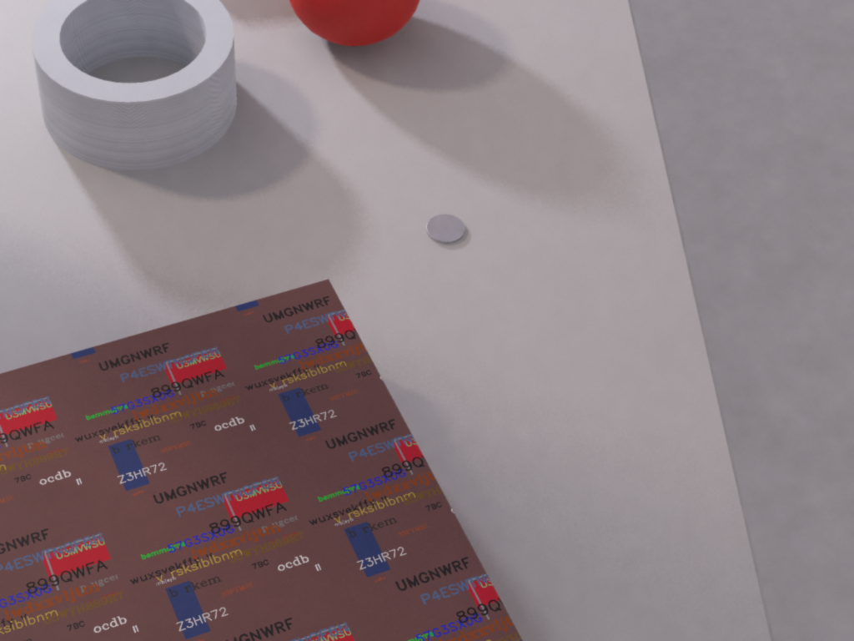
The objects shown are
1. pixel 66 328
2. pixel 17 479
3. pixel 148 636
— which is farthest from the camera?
pixel 66 328

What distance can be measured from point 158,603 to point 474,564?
0.127 metres

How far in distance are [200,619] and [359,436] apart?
110 millimetres

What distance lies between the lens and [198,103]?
3.076ft

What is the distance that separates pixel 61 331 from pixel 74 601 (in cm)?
19.6

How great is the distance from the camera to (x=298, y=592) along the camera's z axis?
725 millimetres

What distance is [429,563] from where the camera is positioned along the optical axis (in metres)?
0.737

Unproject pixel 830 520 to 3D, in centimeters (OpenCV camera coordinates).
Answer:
(40.7, 20.1, 184.2)

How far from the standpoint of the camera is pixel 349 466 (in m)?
0.767

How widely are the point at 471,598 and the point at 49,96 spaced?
37.6 cm

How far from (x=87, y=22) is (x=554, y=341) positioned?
0.310 m

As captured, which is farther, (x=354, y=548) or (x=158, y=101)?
(x=158, y=101)

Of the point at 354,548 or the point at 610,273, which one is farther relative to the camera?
the point at 610,273

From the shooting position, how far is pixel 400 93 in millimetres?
1003

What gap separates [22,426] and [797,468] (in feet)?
4.085

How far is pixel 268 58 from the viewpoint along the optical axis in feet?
3.335

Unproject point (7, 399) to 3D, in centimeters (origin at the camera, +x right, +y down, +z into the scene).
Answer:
(-18.0, 3.4, 78.2)

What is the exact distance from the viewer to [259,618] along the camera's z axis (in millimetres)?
717

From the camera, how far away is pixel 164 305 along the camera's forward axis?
0.893m

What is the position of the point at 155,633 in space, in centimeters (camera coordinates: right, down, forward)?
(-10.6, 12.1, 71.0)

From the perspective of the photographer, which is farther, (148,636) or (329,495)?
(329,495)

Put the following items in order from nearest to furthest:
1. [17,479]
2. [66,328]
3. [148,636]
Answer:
[148,636] < [17,479] < [66,328]

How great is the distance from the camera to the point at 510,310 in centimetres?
90.1
